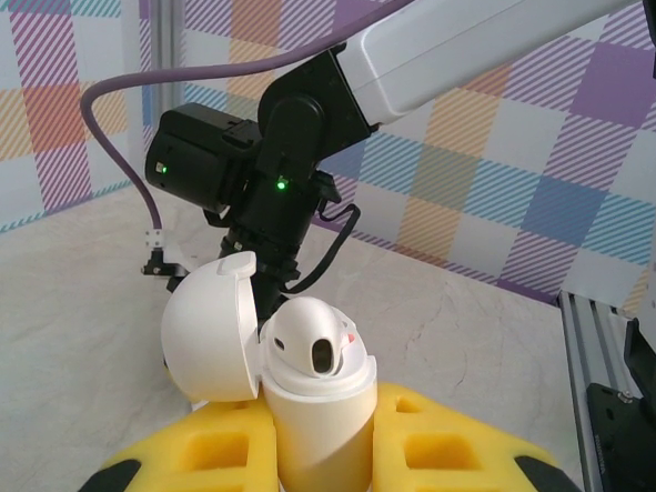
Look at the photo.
Need the farther of pixel column 104, row 484 and pixel column 8, row 14 from the camera.
A: pixel column 8, row 14 B: pixel column 104, row 484
A: pixel column 8, row 14
I'd like the distance from the camera to the white charging case at column 320, row 412.
A: 3.6 cm B: 1.9 cm C: 6.9 cm
C: 6.9 cm
depth of pixel column 291, row 162
A: 27.3 cm B: 58.4 cm
A: 27.3 cm
what depth is pixel column 209, row 56 at
A: 74.3 cm B: 118.6 cm
A: 74.3 cm
Along the viewing direction, how far away is pixel column 615, row 187?
A: 59.2 cm B: 105.8 cm
A: 59.2 cm
Say which is nearer to the lens: pixel column 373, row 294 or pixel column 214, row 46.
A: pixel column 373, row 294 B: pixel column 214, row 46
A: pixel column 373, row 294
What's the distance between pixel column 373, row 294 and the white charging case at column 320, row 412?
A: 141.7 cm B: 51.1 cm C: 85.1 cm D: 235.9 cm
B: 51.1 cm
